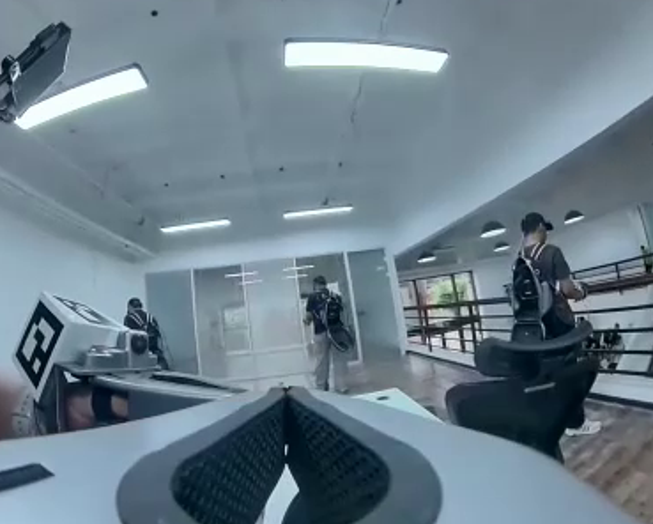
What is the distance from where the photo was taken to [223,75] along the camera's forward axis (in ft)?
7.734

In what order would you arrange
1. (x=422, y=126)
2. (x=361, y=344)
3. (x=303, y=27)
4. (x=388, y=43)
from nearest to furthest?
(x=388, y=43) → (x=303, y=27) → (x=422, y=126) → (x=361, y=344)

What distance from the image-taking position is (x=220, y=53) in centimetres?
209.5

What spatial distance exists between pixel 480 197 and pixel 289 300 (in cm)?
378.5

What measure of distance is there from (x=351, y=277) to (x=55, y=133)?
5534 mm

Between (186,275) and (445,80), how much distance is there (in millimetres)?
5577

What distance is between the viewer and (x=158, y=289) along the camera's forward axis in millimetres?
5006

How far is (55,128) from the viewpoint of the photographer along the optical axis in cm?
213.7

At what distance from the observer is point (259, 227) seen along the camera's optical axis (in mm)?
5476

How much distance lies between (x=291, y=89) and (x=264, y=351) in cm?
455.0

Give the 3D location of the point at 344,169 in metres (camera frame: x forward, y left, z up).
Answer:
(4.689, -0.342, 1.668)

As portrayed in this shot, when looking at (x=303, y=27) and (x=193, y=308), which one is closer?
(x=303, y=27)

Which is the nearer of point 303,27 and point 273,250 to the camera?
point 303,27

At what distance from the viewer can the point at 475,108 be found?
9.706 ft

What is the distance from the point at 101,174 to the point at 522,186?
232.60 inches

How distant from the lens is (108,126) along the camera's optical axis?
2.497 m

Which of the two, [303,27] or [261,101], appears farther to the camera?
[261,101]

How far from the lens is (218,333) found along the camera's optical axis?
5.058m

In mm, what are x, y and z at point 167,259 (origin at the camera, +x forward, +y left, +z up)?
(5186, 3454, 50)

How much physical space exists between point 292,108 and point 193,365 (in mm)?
4989

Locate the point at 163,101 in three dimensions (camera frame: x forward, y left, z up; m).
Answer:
(2.458, 1.835, 1.882)

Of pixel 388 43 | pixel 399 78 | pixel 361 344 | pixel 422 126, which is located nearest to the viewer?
pixel 388 43

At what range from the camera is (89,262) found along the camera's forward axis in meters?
3.672
